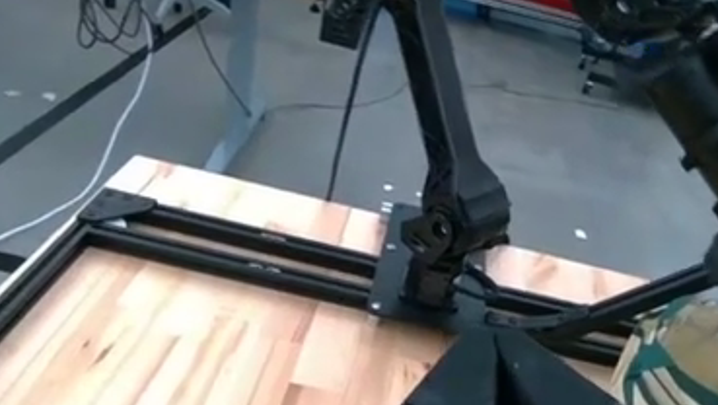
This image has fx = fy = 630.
viewer distance to point 360,380 - 59.8 centimeters
point 360,380–point 63,172 distance - 197.3 centimeters
direct distance point 259,370–point 281,131 - 219.7 centimeters
point 314,265 depth value - 72.2 centimeters
point-to-point distance point 314,265–point 104,209 - 23.4 centimeters
